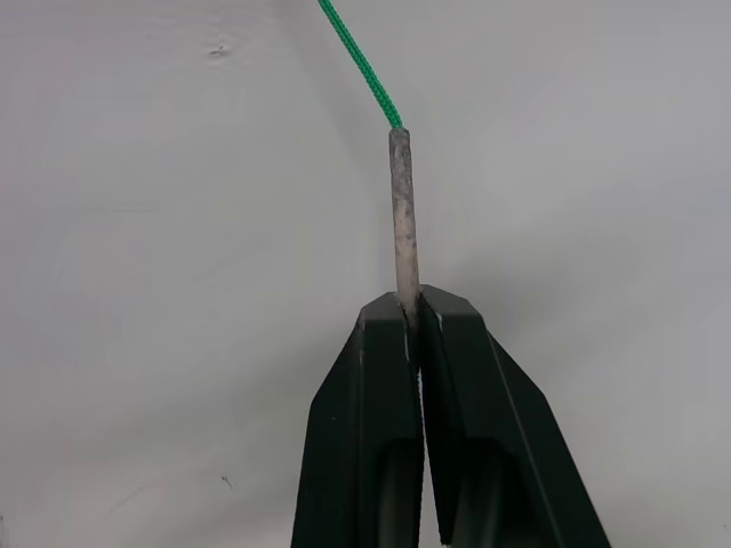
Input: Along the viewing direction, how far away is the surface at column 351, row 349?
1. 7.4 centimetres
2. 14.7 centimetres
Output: 1
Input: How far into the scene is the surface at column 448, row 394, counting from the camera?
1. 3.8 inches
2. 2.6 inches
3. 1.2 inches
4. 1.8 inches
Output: 2
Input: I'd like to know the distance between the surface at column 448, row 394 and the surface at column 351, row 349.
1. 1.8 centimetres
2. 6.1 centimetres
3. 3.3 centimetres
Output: 1
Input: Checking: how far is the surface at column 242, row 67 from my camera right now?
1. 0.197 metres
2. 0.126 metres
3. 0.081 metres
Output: 2
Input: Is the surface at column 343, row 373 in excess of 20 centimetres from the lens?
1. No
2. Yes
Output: 1
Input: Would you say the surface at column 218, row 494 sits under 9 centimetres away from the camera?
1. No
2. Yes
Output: 1
